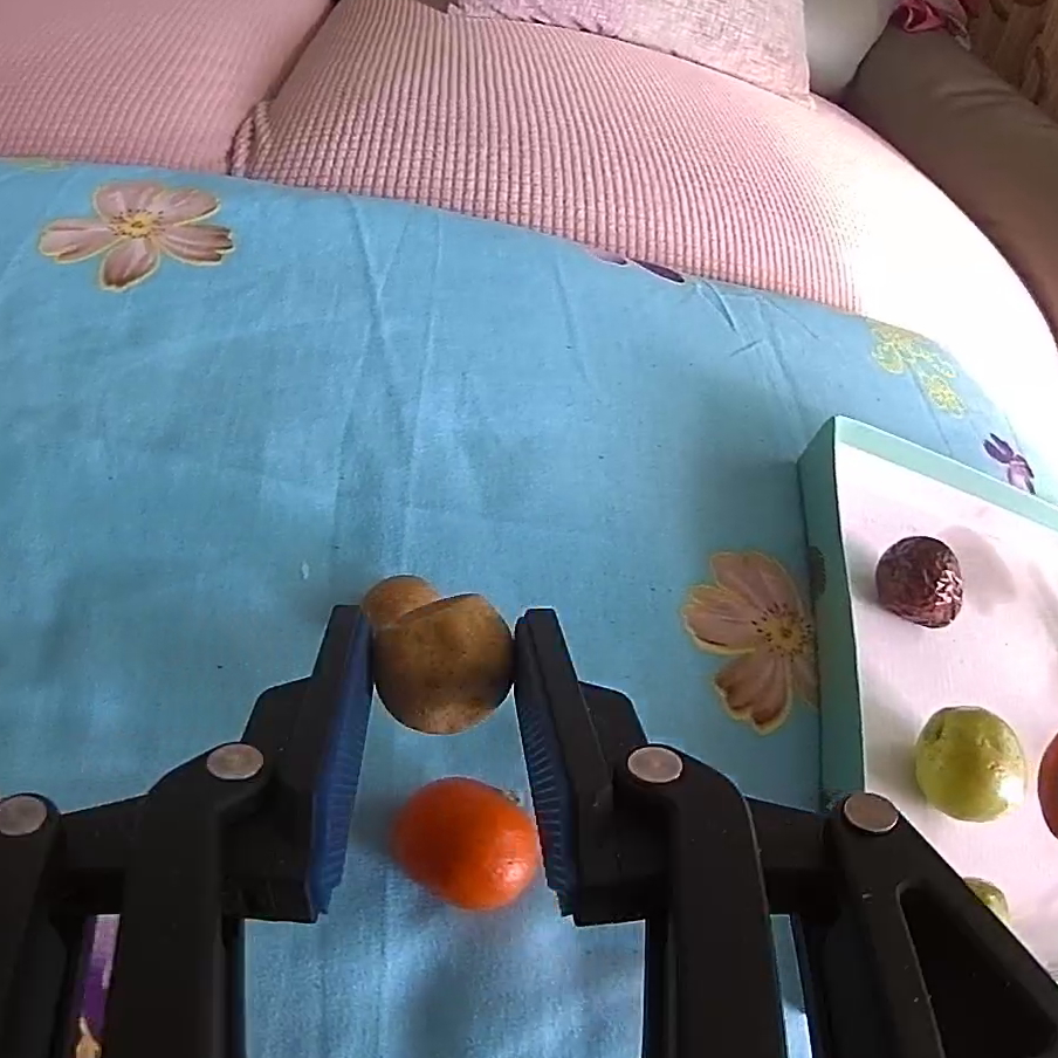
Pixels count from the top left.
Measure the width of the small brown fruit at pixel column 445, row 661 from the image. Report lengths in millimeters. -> 23 millimeters
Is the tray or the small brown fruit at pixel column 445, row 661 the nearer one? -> the small brown fruit
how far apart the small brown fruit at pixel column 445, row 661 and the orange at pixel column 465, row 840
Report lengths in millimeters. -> 64 millimeters
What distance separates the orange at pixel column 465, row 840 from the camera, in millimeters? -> 143 millimeters
